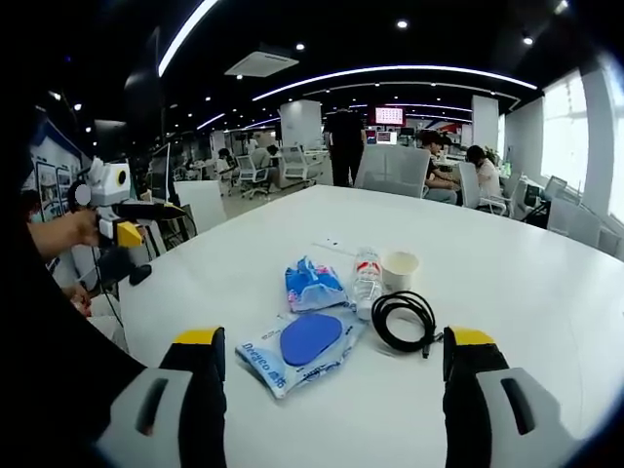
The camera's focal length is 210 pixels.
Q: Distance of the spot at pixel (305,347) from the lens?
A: It's roughly 28 cm from the lens.
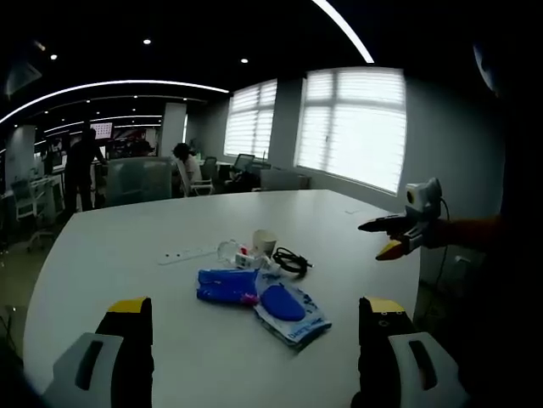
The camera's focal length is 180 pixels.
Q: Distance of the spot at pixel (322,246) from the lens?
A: It's roughly 58 cm from the lens.
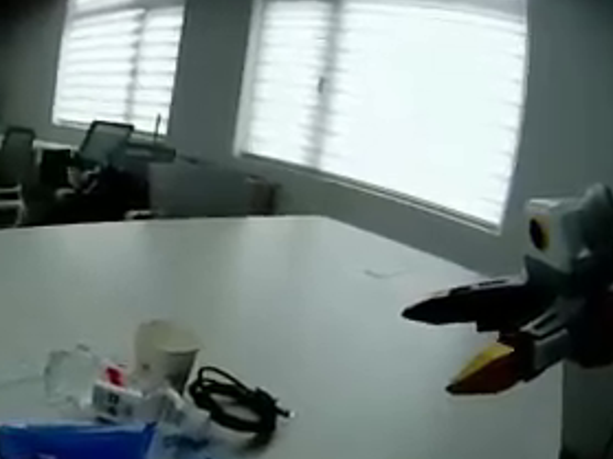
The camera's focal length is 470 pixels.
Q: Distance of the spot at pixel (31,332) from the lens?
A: It's roughly 50 cm from the lens.
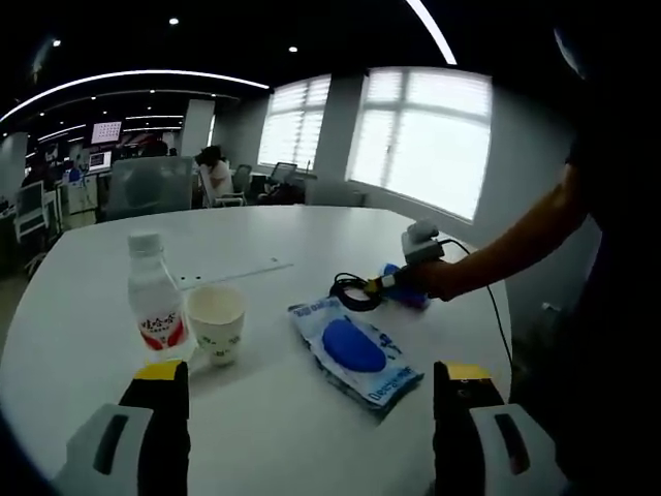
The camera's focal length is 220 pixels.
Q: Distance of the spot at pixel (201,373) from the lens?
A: It's roughly 21 cm from the lens.
